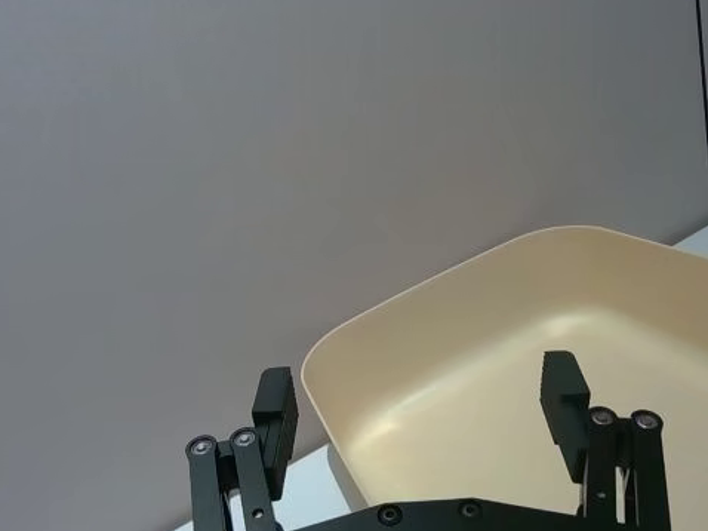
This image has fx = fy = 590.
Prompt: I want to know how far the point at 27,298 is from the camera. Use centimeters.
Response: 31.6 centimeters.

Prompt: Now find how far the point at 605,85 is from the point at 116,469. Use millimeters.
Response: 443 millimeters.

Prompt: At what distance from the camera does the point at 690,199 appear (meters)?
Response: 0.527 meters.

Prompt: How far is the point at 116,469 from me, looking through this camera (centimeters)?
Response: 36.5 centimeters.

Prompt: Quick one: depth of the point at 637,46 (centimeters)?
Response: 45.0 centimeters.

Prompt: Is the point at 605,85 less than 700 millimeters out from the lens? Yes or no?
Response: Yes.

